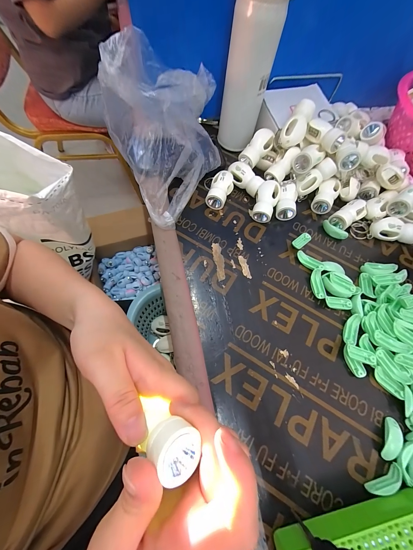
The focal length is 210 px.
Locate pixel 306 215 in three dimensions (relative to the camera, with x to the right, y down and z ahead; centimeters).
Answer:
(17.1, -10.2, 36.3)

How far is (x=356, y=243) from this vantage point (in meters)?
0.34

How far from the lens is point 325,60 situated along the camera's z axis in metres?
0.36

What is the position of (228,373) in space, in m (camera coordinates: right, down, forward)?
(0.026, 0.116, 0.251)

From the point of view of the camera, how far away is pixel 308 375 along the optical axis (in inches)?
10.10

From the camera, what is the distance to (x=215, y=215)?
0.34 m

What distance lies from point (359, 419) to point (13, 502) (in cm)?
35.2

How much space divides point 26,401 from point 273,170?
0.44 meters

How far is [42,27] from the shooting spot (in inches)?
20.88

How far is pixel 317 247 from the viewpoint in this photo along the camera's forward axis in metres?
0.33

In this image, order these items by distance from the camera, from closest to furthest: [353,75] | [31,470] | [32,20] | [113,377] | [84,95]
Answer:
1. [113,377]
2. [31,470]
3. [353,75]
4. [32,20]
5. [84,95]

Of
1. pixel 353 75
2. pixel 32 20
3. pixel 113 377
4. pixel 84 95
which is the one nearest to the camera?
pixel 113 377

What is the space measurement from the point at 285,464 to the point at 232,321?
0.15 metres

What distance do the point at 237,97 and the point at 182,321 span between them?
364 mm

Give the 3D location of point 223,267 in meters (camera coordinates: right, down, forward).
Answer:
(0.024, -0.011, 0.304)

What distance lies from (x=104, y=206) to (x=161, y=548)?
1331mm

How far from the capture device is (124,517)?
111 millimetres

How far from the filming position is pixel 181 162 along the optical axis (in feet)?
1.04

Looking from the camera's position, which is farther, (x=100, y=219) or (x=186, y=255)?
(x=100, y=219)

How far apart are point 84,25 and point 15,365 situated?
92.2 centimetres

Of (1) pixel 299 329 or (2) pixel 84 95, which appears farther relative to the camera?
(2) pixel 84 95

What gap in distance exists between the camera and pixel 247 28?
0.864 ft
